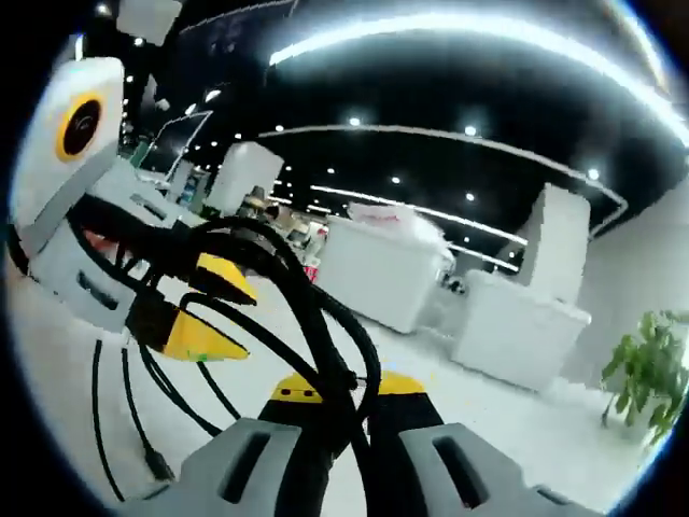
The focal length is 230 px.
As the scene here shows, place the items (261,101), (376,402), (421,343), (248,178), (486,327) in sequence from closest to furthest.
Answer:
(376,402) < (486,327) < (421,343) < (261,101) < (248,178)

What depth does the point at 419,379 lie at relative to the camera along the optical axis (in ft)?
1.162

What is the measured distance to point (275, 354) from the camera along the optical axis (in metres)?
0.278

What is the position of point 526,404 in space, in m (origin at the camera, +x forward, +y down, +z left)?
(0.315, 0.319, -0.372)

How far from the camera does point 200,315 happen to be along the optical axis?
0.280 meters

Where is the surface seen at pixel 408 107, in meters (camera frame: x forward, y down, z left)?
(2.296, -1.861, -0.634)

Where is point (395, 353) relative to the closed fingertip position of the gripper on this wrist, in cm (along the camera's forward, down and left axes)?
(32.7, 14.8, -7.2)

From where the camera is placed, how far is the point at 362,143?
3.461 meters

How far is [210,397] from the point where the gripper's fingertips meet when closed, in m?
0.157

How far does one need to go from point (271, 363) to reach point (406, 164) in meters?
3.879

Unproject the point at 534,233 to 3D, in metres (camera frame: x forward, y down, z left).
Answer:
(2.224, -0.325, -2.242)

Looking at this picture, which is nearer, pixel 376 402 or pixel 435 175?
pixel 376 402

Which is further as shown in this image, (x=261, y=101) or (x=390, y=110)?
(x=261, y=101)

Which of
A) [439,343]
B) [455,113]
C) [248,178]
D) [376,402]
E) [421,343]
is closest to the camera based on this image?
[376,402]

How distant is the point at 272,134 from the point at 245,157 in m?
0.708

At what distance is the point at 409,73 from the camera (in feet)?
5.789

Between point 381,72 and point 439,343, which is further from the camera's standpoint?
point 381,72

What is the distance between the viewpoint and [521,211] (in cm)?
322.5

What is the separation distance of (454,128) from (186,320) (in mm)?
3074

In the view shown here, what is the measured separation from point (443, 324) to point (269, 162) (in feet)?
15.072

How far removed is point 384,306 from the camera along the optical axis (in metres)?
0.640

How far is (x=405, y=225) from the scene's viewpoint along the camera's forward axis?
63.3 cm

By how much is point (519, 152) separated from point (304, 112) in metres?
3.134

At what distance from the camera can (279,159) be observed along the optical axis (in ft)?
14.449

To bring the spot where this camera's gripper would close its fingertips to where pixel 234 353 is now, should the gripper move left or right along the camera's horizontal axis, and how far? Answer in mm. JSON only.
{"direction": "left", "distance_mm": 74}

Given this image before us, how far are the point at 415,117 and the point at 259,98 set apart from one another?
8.201ft

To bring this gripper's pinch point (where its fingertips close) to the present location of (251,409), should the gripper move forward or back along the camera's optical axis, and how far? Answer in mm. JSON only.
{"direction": "forward", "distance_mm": 29}
